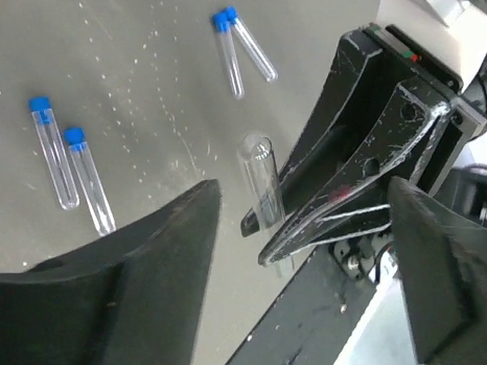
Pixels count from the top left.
In the gripper's forward direction, the gap from the tips to the wider test tube near (x=272, y=203) measures 27 millimetres.
The left/right displacement of the wider test tube near (x=272, y=203) relative to the tool tip is 15 millimetres left.
Measured along the approach axis, the fingertips are short of the blue-capped vial near (x=51, y=143) by 107 millimetres.
To line the gripper up with the blue-capped vial near (x=51, y=143), it needs to move 187 millimetres left.
